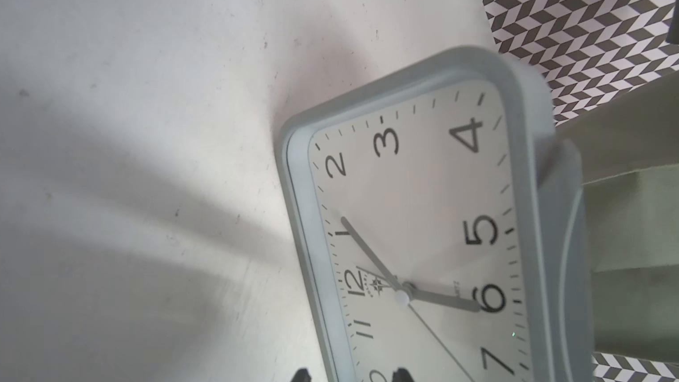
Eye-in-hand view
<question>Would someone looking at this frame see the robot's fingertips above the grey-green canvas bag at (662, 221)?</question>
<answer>No.</answer>
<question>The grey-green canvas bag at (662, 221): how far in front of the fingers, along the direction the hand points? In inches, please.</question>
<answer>Along where the gripper points, the separation between its tips and the grey-green canvas bag at (662, 221) is 6.6 inches.</answer>
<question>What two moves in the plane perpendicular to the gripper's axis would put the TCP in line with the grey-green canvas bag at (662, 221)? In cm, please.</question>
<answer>To line the gripper up with the grey-green canvas bag at (662, 221) in its own frame, it should move 30.1 centimetres to the right and 5.0 centimetres down.</answer>
